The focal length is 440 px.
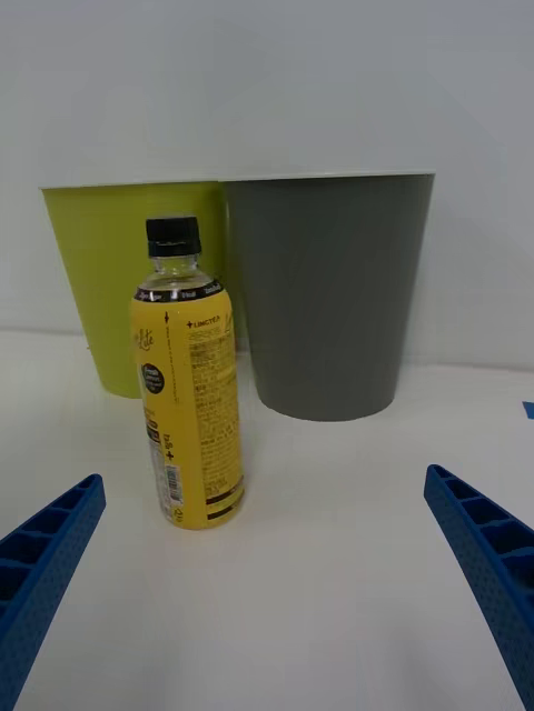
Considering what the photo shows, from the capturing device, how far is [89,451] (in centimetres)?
40.0

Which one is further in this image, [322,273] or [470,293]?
[470,293]

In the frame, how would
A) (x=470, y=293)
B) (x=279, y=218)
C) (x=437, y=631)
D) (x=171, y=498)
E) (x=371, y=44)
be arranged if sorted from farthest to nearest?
(x=470, y=293)
(x=371, y=44)
(x=279, y=218)
(x=171, y=498)
(x=437, y=631)

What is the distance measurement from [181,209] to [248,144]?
16.4cm

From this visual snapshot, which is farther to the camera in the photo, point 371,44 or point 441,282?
point 441,282

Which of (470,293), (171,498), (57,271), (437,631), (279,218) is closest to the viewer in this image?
(437,631)

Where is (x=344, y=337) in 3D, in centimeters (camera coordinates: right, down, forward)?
(7.5, -2.0, 40.0)

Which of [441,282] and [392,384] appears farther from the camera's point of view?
[441,282]

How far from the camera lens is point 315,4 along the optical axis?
1.487 feet

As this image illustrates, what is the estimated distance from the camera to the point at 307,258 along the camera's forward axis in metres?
0.368

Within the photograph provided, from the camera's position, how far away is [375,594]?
0.825 feet

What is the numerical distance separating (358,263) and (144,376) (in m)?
0.206

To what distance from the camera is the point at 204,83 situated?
0.512 meters

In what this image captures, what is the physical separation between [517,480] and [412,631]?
6.88 inches

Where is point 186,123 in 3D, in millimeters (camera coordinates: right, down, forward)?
(-94, -291, 536)

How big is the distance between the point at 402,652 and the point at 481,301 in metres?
0.422

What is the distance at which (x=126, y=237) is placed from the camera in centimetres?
41.5

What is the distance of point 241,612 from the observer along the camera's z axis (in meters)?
0.243

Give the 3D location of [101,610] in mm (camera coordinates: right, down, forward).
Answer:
(-91, 144, 246)

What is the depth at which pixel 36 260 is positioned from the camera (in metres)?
0.683

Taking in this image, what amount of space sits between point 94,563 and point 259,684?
5.14 inches

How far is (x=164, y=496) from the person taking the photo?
29.6 cm

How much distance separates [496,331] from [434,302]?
8.3 centimetres
